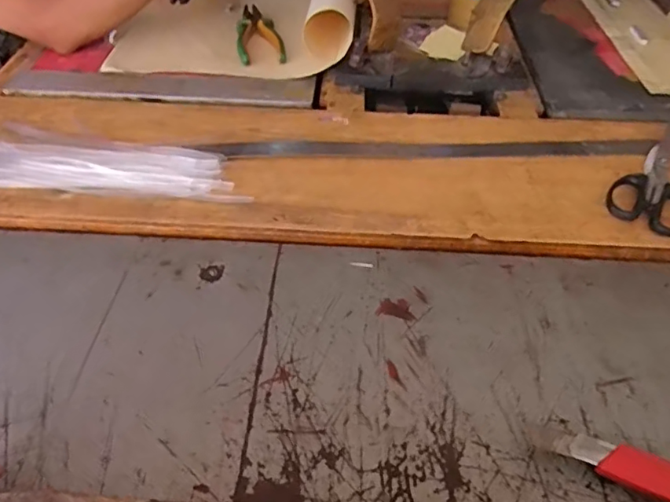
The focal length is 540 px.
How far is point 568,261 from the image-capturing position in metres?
0.50

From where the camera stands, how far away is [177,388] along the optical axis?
15.79 inches

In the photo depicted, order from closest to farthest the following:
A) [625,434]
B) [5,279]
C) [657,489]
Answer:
[657,489] < [625,434] < [5,279]

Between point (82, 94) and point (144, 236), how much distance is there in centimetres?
28.3

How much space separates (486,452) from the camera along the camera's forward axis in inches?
14.65

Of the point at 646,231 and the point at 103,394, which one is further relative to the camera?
the point at 646,231

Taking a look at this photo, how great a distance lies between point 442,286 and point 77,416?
311 millimetres

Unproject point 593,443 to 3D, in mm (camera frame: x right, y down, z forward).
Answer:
(171, 128, 360)

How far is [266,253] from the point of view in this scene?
0.50m

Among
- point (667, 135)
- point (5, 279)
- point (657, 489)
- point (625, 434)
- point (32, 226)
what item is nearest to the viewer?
point (657, 489)

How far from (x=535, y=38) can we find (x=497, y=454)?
0.64 meters

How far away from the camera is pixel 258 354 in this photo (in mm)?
421

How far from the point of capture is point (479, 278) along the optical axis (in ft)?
1.60

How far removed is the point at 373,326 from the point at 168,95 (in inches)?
16.72

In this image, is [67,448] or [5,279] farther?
[5,279]

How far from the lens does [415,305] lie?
1.514 ft

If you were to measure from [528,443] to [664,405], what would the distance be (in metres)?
0.11

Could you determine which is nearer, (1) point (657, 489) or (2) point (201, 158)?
(1) point (657, 489)

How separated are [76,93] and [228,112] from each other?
0.21 m

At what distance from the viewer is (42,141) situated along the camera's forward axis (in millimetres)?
606

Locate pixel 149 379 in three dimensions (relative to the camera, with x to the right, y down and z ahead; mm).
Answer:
(-142, 99, 406)

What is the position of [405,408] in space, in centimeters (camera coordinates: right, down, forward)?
(5.2, 11.5, 39.3)

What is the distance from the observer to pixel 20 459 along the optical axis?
14.20 inches
